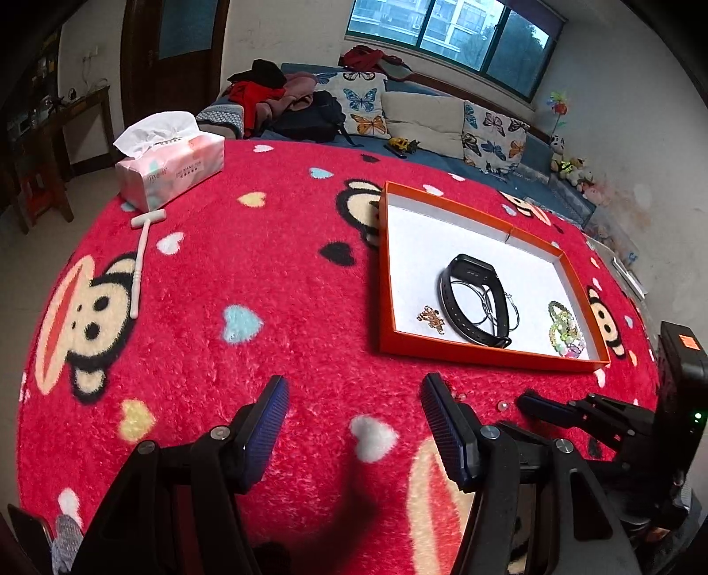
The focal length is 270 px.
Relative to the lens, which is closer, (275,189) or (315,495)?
(315,495)

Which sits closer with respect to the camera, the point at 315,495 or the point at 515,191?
the point at 315,495

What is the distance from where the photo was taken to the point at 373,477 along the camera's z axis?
0.463ft

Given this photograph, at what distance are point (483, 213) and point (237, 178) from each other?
1.009ft

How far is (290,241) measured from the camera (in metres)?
0.239

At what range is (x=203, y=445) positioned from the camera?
0.066 metres

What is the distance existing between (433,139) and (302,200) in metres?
1.574

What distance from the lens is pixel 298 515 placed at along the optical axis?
0.390 ft

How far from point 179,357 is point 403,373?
158 mm

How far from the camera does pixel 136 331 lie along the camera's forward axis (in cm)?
15.6

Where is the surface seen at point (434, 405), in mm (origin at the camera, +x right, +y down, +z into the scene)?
(32, 39, 101)

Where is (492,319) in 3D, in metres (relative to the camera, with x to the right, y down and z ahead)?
(0.132, 0.011, 0.237)

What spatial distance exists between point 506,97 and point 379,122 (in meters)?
1.728

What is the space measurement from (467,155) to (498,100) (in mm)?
1230

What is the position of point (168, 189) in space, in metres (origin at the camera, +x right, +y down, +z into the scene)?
(-0.203, -0.129, 0.225)

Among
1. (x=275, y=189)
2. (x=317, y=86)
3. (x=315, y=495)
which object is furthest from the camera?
(x=317, y=86)

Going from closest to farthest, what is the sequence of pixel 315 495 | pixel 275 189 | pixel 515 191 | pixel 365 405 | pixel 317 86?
pixel 315 495, pixel 365 405, pixel 275 189, pixel 317 86, pixel 515 191

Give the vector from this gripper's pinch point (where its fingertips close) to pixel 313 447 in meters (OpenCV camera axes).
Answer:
(-0.024, 0.048, 0.015)

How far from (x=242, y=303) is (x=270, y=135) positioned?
1218 millimetres

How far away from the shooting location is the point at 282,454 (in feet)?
0.456

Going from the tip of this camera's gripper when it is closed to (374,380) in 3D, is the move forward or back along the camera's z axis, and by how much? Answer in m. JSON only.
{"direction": "forward", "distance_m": 0.049}

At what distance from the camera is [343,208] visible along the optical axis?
0.286 metres

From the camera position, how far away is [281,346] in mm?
180

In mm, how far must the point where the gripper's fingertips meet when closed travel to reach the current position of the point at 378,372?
56

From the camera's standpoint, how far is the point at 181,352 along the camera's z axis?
0.159 metres

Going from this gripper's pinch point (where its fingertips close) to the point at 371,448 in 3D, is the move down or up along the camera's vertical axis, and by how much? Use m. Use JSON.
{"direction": "down", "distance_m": 0.052}

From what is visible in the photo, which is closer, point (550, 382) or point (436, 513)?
point (436, 513)
